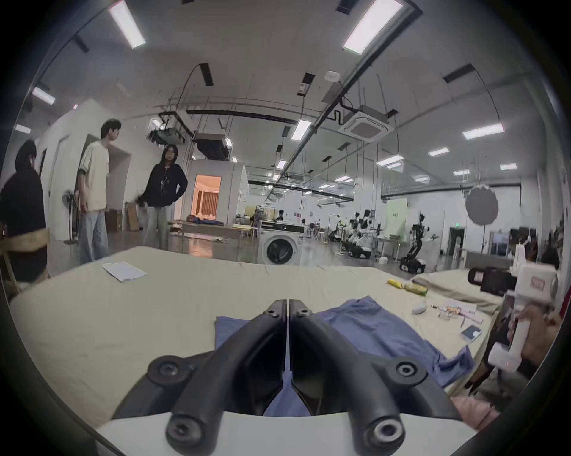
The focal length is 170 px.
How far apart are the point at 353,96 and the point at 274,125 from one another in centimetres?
398.9

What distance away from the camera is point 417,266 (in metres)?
3.321

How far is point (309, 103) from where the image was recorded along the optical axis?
5.063 m

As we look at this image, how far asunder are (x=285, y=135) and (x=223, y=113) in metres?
4.435

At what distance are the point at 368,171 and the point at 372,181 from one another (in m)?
0.521

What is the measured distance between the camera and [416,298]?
2.345 ft

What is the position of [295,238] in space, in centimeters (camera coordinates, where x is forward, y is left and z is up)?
(222.8, -12.1, -13.0)

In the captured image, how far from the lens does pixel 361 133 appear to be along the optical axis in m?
3.501

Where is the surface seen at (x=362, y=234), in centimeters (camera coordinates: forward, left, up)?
(509.8, -246.7, -20.2)

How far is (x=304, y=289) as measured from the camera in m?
0.796

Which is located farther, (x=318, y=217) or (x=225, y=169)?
(x=318, y=217)

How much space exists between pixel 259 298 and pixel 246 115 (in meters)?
4.978

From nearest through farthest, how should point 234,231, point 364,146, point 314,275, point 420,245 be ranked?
point 314,275, point 234,231, point 420,245, point 364,146

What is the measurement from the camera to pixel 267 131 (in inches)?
294.52

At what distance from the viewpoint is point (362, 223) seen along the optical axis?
5090mm

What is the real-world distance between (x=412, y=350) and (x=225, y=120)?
8.879 meters

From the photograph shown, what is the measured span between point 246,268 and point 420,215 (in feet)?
15.461

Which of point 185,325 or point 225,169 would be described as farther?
point 225,169

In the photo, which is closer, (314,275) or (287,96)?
(314,275)

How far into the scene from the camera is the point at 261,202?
850.0cm

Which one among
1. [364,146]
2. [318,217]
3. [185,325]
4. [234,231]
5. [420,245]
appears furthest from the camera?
[318,217]

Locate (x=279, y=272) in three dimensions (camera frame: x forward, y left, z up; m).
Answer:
(1.019, 0.043, -0.274)

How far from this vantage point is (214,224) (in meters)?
1.900
